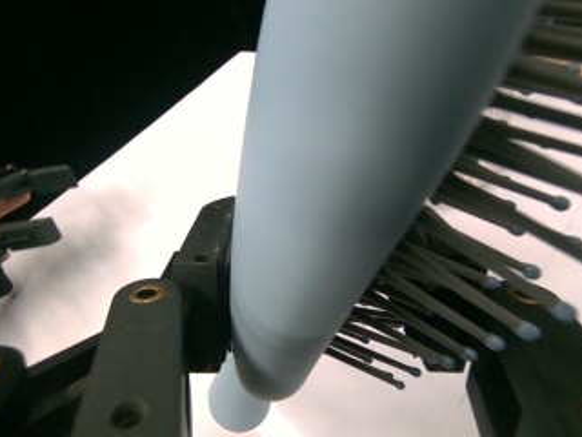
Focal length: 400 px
Prompt: Can you tell how far the spot at pixel (59,42) is from the camera? [m] Use a full sentence.
Response: Seen from the camera, the spot at pixel (59,42) lies at a depth of 0.974 m.

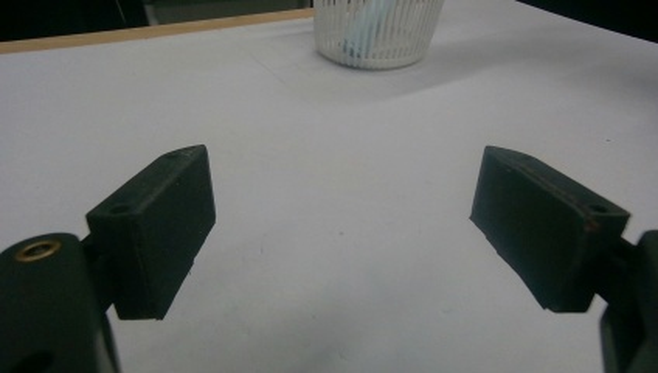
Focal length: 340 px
Prompt: Can you tell how far the spot at pixel (345,118) is from the camera? [m] Use a full sentence.
Response: Seen from the camera, the spot at pixel (345,118) lies at a depth of 0.266 m.

